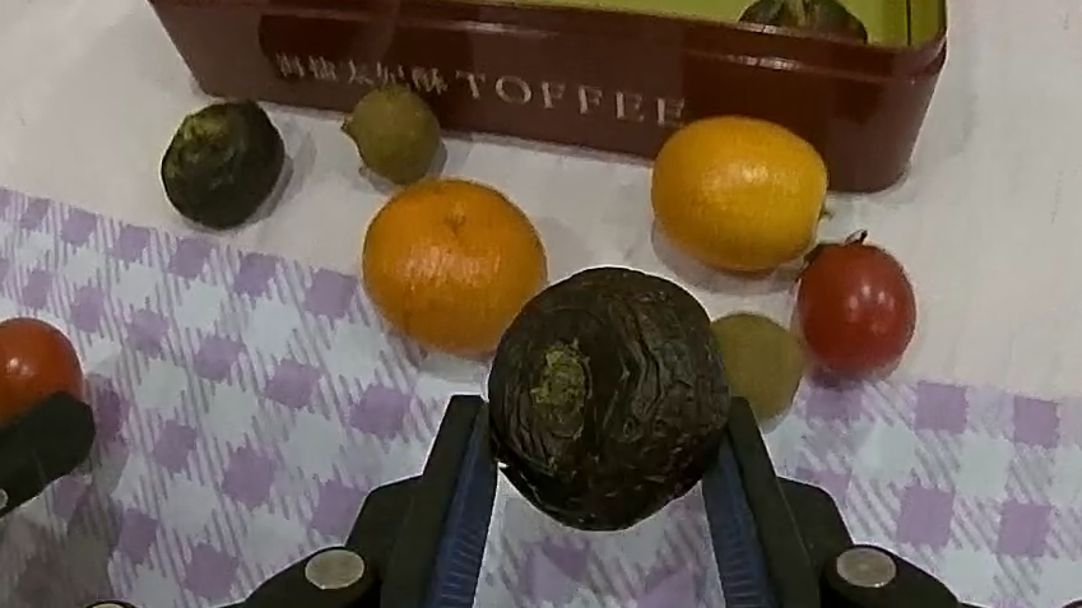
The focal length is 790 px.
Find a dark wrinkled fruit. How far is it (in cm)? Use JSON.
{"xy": [611, 416], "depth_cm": 10.3}
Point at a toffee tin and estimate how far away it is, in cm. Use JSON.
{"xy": [553, 101], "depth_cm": 20.1}
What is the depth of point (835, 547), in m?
0.083
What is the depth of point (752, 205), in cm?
16.9
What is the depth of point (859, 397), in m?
0.169
